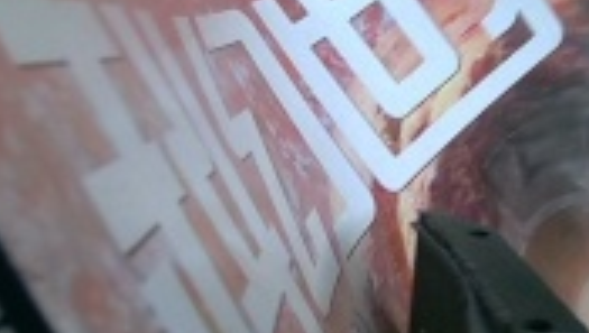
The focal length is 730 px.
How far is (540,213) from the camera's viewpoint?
0.467ft

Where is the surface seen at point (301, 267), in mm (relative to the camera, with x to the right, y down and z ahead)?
(1, 13, 93)

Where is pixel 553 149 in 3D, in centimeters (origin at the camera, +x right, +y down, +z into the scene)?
(5.0, -0.3, 14.6)

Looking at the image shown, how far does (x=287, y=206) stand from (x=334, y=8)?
53 millimetres

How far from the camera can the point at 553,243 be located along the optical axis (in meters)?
0.142

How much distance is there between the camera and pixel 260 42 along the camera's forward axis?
0.124 metres

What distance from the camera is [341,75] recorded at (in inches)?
5.34

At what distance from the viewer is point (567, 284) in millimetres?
142

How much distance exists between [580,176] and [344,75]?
0.051 metres

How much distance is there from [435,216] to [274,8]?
5.2 centimetres

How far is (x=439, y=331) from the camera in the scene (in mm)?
89

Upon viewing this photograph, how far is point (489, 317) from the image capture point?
75mm

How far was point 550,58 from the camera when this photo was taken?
0.150 m

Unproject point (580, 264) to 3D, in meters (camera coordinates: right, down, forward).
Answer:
(0.055, 0.019, 0.143)

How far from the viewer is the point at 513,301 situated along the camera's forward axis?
0.076 metres
